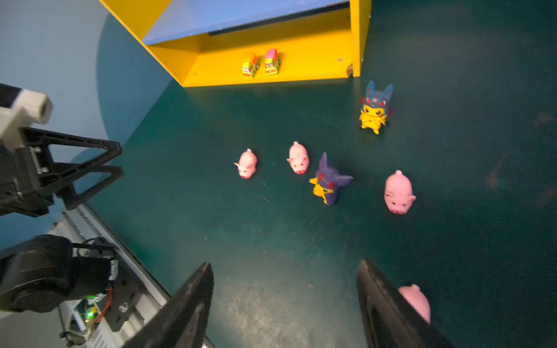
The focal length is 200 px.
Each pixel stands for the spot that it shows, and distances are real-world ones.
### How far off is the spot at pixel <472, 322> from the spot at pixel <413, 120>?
~24 cm.

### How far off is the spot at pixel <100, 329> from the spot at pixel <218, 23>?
~57 cm.

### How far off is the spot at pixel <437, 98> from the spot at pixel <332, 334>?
~35 cm.

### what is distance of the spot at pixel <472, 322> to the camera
~20 cm.

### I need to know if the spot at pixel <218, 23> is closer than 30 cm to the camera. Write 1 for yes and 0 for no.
0

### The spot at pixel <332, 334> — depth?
~23 cm.

